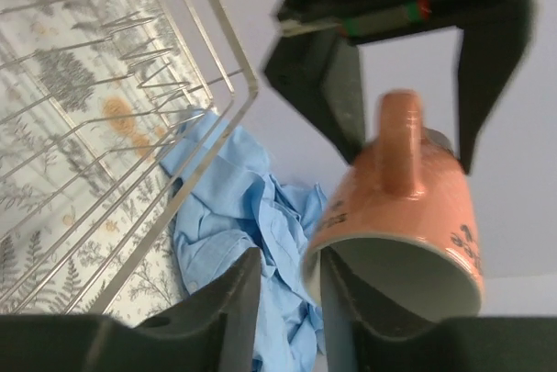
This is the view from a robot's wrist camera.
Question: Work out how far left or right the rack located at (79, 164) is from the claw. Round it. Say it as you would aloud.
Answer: left by nineteen centimetres

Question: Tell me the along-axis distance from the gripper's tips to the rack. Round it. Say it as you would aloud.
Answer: sixteen centimetres

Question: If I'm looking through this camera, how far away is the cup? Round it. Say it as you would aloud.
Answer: twelve centimetres

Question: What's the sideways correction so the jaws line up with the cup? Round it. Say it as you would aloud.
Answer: right by four centimetres

